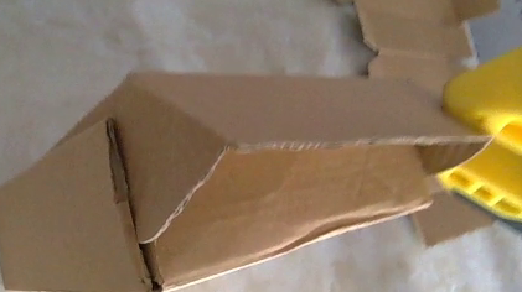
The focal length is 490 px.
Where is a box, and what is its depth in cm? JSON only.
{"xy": [195, 177], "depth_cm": 11.6}
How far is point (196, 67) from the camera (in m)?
0.355
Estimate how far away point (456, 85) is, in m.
0.193
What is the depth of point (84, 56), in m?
0.304
